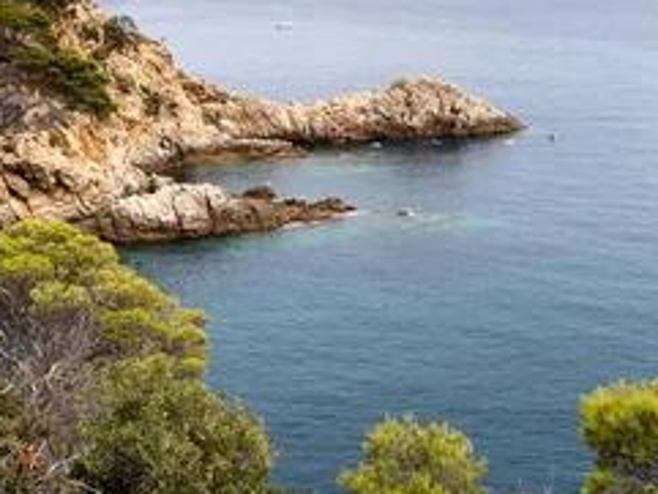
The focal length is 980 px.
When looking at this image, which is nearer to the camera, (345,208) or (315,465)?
(315,465)

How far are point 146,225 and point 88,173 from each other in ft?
17.4

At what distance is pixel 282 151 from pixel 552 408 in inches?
1854

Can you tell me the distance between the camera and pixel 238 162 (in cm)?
7479

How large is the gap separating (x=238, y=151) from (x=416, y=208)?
20155 millimetres

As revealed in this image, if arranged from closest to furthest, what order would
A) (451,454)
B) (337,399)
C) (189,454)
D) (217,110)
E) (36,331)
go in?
(189,454) < (451,454) < (36,331) < (337,399) < (217,110)

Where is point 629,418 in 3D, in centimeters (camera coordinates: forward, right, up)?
(1969, 613, -351)

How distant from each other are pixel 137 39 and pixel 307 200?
21241 millimetres

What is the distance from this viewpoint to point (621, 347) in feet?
126

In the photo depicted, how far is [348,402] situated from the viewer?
117 feet

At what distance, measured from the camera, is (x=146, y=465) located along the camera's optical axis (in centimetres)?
1316

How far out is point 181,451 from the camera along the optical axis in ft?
42.3

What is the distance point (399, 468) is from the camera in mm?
21734

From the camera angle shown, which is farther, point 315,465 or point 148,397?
point 315,465

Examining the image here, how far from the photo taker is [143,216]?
56331mm

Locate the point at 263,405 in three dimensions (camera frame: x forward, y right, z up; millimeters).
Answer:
(35746, -2239, -5602)

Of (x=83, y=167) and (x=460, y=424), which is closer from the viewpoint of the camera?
(x=460, y=424)

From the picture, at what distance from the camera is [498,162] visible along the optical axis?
243 ft

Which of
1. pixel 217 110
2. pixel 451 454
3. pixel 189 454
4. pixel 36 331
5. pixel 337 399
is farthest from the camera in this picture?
pixel 217 110

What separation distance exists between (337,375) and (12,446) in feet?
85.0

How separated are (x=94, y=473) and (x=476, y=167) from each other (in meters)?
61.8

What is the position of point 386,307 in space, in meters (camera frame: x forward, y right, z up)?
(45.16, 2.70, -2.73)

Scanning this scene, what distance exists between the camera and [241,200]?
194ft
